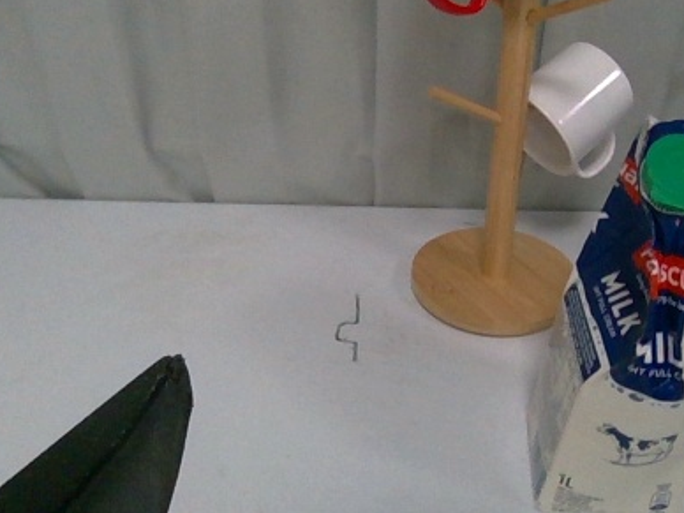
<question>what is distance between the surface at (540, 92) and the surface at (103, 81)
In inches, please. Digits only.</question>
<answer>13.3</answer>
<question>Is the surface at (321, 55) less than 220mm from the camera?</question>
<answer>no</answer>
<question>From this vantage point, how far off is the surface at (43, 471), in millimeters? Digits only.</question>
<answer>79</answer>
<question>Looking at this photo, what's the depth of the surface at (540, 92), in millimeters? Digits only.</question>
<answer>451</answer>
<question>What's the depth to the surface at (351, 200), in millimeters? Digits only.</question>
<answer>633</answer>
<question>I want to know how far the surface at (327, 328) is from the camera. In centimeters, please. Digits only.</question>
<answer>50.5</answer>
